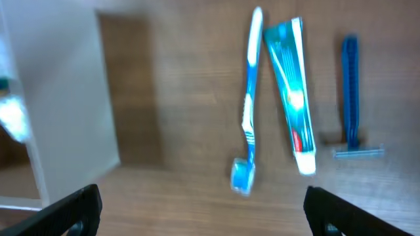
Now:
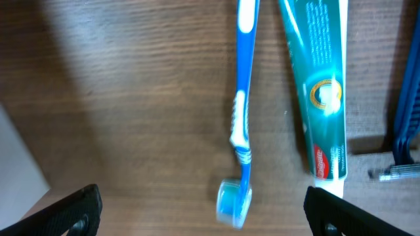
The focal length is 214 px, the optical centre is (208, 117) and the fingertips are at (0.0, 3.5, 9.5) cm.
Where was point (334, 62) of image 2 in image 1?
[297, 78]
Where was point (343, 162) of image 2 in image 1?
[310, 140]
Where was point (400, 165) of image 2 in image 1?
[351, 148]
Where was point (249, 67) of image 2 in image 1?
[254, 82]
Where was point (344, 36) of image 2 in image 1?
[302, 65]
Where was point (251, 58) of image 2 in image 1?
[255, 78]
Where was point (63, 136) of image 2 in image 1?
[139, 124]
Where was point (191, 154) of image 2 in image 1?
[217, 138]
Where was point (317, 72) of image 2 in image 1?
[289, 82]
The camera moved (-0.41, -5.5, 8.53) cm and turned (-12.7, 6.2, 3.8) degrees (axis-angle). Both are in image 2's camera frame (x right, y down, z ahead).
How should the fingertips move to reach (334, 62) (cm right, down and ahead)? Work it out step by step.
In image 1: (297, 78)
Lens distortion: small
Corrected for the turn = (297, 78) rotated by (12.7, -6.2, -3.8) degrees = (272, 23)
Disparity in x = 272 - 334 = -62 px
Pixels from centre = 272 - 208 = 64 px
Depth = (focal length * move right - pixels from centre * move ahead) / disparity = (214 * (-0.41) - 64 * 8.53) / (-62) = (-87.74 - 545.92) / (-62) = -633.66 / (-62) = 10.2 cm
Right of the camera = (x - centre x) * depth / focal length = (334 - 208) * 10.2 / 214 = 6.0 cm
Down from the camera = (y - centre y) * depth / focal length = (62 - 117) * 10.2 / 214 = -2.6 cm
Offset = (right, down, depth) - fingertips = (6.0, -2.6, 10.2) - (0.0, 3.5, 9.5) = (6.0, -6.1, 0.7) cm
Between the fingers? no
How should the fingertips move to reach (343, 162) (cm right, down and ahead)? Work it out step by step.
In image 1: (310, 140)
Lens distortion: small
Corrected for the turn = (310, 140) rotated by (12.7, -6.2, -3.8) degrees = (283, 87)
Disparity in y = 87 - 162 = -75 px
Pixels from centre = 87 - 117 = -30 px
Depth = (focal length * move down - pixels from centre * move ahead) / disparity = (214 * (-5.5) - (-30) * 8.53) / (-75) = (-1177 - (-255.9)) / (-75) = -921.1 / (-75) = 12.3 cm
Right of the camera = (x - centre x) * depth / focal length = (343 - 208) * 12.3 / 214 = 7.8 cm
Down from the camera = (y - centre y) * depth / focal length = (162 - 117) * 12.3 / 214 = 2.6 cm
Offset = (right, down, depth) - fingertips = (7.8, 2.6, 12.3) - (0.0, 3.5, 9.5) = (7.8, -0.9, 2.8) cm
Between the fingers? no
